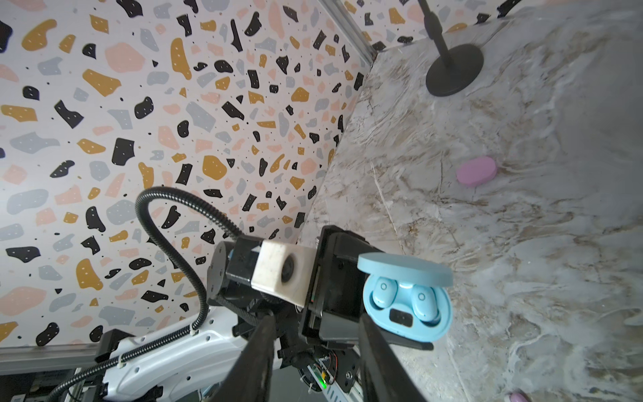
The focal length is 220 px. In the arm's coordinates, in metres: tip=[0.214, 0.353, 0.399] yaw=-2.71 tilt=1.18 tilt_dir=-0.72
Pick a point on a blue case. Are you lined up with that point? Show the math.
Blue case: pixel (409, 270)
Going straight down, the gripper lands at: (408, 334)
Offset right in the picture ≈ 0.021 m
Offset up in the picture ≈ 0.029 m
Picture right, in the arm's axes = (cos(yaw), sin(yaw)) = (cos(-2.71), sin(-2.71)) = (-0.908, -0.418)
Picture up, in the arm's axes = (-sin(yaw), cos(yaw)) = (0.418, -0.908)
Move = offset right × picture right + offset up × picture up = 0.021 × (-0.908, -0.418) + 0.029 × (0.418, -0.908) = (-0.007, -0.035) m
New position = tip + move = (0.214, 0.353) + (-0.007, -0.035) = (0.207, 0.318) m
Length of the move = √((-0.007)² + (-0.035)²) = 0.036 m
Lined up (within 0.02 m)? 0.036 ≥ 0.02, so no
